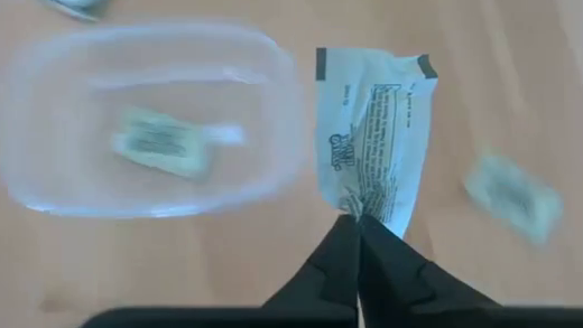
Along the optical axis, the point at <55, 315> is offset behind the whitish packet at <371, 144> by 10.2 cm.
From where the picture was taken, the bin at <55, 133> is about 22.8 cm away.
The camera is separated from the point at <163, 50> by 24.1 cm.
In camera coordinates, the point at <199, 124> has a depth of 23.0 cm.
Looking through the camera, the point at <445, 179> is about 23.7 cm away.
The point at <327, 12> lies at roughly 25.5 cm from the camera.
